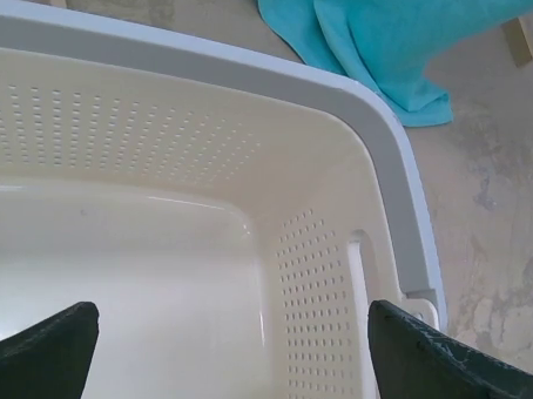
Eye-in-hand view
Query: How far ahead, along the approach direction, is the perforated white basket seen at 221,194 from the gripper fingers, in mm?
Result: I'd say 206 millimetres.
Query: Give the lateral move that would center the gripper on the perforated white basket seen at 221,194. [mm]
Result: 21 millimetres to the left to line up with the perforated white basket seen at 221,194.
